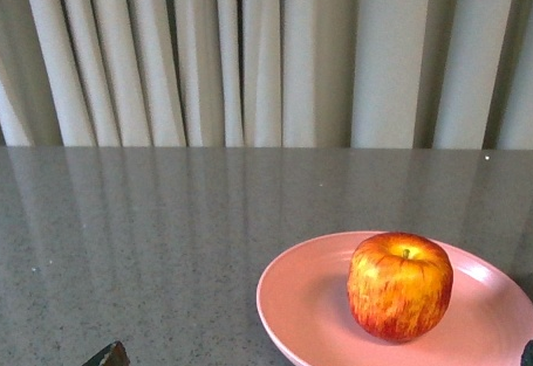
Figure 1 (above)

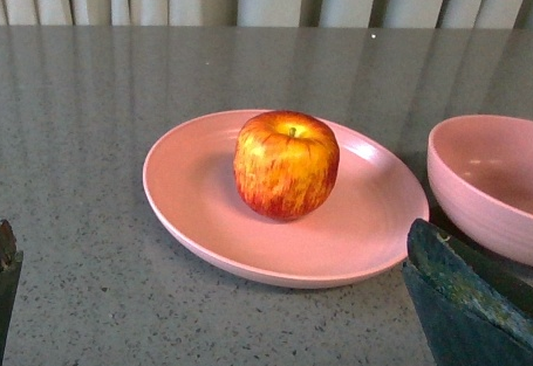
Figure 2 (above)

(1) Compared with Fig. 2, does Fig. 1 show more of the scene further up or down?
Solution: up
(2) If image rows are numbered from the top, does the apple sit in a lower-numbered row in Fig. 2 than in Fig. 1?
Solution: yes
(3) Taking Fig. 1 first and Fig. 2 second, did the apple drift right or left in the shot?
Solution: left
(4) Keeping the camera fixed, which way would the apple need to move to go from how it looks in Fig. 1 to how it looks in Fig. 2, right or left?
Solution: left
